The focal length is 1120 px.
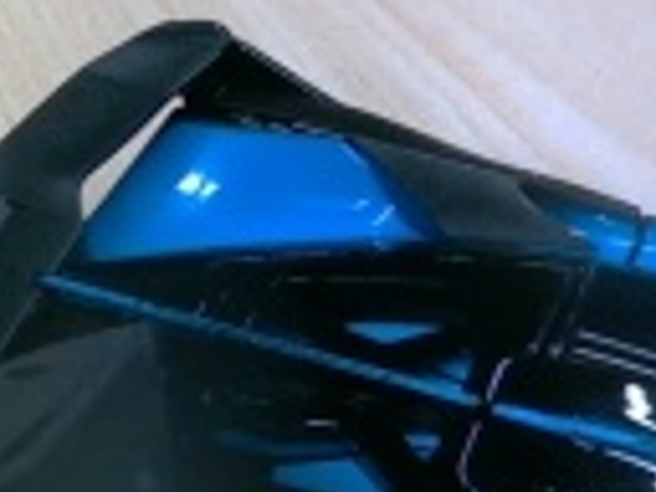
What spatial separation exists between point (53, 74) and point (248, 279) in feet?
0.26

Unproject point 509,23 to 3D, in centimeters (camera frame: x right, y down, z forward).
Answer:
(2.7, -3.3, 16.5)

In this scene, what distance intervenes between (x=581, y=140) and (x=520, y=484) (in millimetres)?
73

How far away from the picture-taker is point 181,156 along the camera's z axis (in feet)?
0.40

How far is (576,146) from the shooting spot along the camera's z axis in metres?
0.15

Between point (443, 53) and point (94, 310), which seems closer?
point (94, 310)

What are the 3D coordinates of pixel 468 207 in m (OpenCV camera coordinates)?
(0.014, -0.004, 0.112)

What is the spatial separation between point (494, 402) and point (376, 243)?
0.087 ft

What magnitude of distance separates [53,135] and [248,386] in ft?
0.12

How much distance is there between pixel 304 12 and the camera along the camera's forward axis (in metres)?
0.18

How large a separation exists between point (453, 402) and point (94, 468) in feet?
0.10

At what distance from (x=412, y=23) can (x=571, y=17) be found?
2.4 centimetres

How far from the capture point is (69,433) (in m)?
0.07

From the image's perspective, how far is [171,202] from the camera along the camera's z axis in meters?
0.12

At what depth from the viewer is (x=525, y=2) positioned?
0.17 m

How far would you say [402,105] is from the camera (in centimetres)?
16.0

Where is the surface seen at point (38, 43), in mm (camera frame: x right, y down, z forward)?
(-42, -30, 185)

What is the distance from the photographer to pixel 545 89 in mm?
156

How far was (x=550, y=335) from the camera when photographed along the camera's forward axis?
94mm
